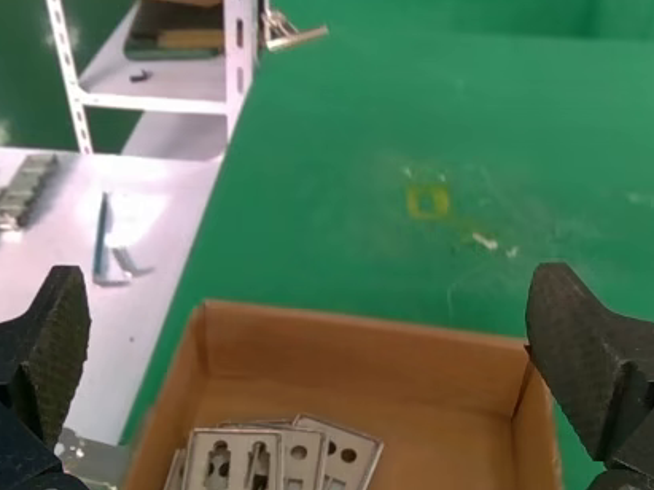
Operator: The spot at pixel (619,236) — depth? Roughly is fine.
Robot: about 50cm
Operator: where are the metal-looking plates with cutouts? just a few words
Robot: inside the cardboard box
Operator: Give me the depth of the spot at pixel (180,15). Roughly is fine.
Robot: about 179cm
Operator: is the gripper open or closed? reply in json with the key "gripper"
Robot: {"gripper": "open"}
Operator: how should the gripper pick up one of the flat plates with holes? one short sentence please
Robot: grip a single plate by its edges and lift it straight up so it doesn't drag the others along.
Operator: The box at (441,400) vs the spot at pixel (613,416), which is nearer the lens?
Robot: the spot at pixel (613,416)
